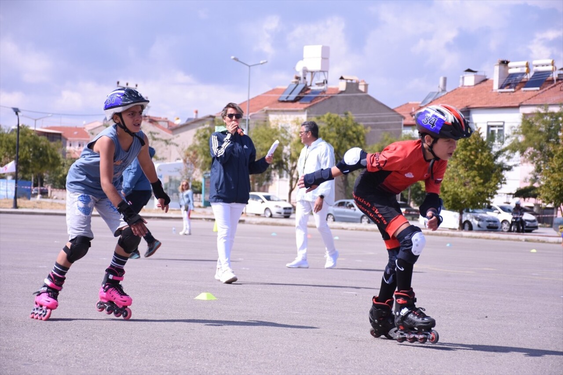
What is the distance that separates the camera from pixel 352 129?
190ft

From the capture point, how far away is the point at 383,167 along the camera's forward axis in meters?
5.26

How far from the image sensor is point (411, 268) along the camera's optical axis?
5254 millimetres

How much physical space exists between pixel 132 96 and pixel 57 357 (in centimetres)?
220

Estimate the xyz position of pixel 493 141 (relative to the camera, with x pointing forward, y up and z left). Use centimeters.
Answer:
(5259, 343, -1593)

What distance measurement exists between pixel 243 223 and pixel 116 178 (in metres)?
27.6

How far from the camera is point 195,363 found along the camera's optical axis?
170 inches

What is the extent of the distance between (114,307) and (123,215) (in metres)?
0.87

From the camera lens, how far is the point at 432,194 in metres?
5.59

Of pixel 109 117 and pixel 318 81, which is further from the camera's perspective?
pixel 318 81

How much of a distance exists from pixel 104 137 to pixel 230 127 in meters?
3.14

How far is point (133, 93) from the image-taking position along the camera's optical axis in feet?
18.7

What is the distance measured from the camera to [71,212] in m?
5.76

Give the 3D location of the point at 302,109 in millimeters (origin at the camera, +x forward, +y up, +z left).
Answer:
(65188, 7244, -1985)

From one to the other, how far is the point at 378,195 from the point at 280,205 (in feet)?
125

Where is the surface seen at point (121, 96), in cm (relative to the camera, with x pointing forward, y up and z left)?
(562, 73, 128)

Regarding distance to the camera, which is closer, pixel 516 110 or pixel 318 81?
pixel 516 110

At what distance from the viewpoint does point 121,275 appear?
6.01m

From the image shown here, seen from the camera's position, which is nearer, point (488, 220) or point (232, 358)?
point (232, 358)

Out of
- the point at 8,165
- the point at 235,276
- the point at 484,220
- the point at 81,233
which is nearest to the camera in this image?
the point at 81,233

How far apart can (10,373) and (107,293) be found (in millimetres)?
1903

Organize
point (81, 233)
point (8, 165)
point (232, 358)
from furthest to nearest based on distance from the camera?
point (8, 165)
point (81, 233)
point (232, 358)

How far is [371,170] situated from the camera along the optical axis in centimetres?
532
